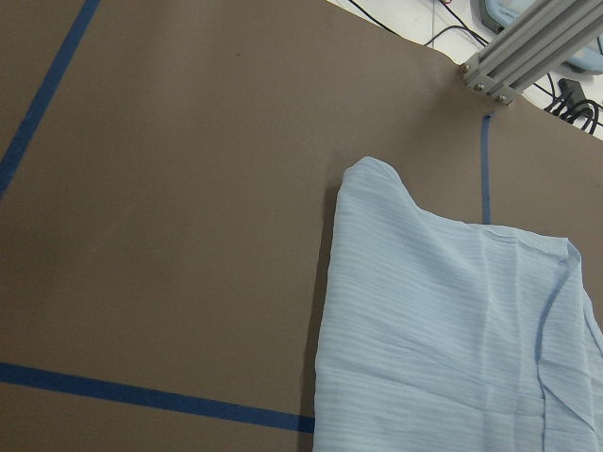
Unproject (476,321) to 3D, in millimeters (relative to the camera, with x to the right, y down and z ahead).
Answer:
(153, 84, 384)

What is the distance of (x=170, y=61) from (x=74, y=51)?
69 millimetres

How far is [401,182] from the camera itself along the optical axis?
0.38 m

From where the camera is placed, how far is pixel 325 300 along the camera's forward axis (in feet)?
1.11

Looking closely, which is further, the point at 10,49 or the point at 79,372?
the point at 10,49

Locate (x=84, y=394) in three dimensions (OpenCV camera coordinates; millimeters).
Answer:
(-125, 97, 252)

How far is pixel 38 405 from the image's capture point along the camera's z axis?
24.1 centimetres

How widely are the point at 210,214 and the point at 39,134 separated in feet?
0.41

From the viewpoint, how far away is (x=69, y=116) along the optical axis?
0.31m

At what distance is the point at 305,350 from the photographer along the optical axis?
12.43 inches

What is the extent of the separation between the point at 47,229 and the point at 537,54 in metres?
0.46

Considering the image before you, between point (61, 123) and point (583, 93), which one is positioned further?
point (583, 93)

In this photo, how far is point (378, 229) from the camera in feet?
1.19

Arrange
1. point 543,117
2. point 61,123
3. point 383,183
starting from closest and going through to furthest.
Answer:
point 61,123 → point 383,183 → point 543,117

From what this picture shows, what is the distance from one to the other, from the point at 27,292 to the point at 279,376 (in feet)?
0.54

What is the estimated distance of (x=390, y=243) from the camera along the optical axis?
36.5 cm

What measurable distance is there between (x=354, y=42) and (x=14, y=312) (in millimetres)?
379

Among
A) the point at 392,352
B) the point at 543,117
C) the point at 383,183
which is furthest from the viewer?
the point at 543,117

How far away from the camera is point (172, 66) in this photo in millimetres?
353

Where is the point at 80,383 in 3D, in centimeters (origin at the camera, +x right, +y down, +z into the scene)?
(-12.7, 9.1, 25.3)

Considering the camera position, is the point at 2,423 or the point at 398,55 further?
the point at 398,55

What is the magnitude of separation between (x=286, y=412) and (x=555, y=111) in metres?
0.61

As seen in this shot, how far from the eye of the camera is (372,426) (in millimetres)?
306
